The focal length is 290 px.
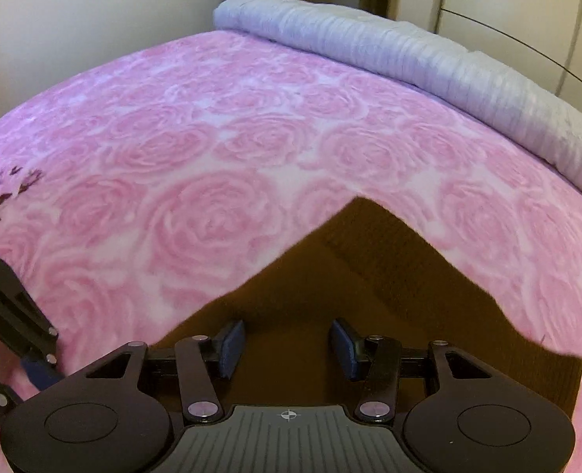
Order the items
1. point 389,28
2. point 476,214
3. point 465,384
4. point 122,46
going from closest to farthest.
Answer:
point 465,384
point 476,214
point 389,28
point 122,46

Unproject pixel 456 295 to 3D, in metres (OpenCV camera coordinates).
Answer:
(0.092, 0.031, 0.140)

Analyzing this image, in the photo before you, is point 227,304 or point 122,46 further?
point 122,46

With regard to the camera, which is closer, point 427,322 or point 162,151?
point 427,322

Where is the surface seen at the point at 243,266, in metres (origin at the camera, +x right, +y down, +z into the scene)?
(-0.033, 0.021, 0.203)

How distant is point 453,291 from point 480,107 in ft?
1.462

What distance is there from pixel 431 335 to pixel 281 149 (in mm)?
248

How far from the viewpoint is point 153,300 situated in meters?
0.176

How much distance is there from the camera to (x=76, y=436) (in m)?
0.035

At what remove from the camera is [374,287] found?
0.152 meters

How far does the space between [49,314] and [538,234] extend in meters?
0.487

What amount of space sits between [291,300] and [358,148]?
240mm

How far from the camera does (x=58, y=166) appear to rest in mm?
285

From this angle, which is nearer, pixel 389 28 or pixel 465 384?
pixel 465 384

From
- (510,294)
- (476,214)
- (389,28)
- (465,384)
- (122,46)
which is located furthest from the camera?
(122,46)

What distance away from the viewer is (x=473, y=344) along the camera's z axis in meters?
0.130

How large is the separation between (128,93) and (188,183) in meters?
0.347

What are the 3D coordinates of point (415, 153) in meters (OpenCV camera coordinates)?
(0.154, -0.104, 0.327)

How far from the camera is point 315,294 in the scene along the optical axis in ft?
0.481

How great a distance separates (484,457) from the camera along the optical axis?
1.26 inches

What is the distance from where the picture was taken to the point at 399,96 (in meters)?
0.444

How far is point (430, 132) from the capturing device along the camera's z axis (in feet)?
1.206

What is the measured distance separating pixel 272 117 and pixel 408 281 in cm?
29.5
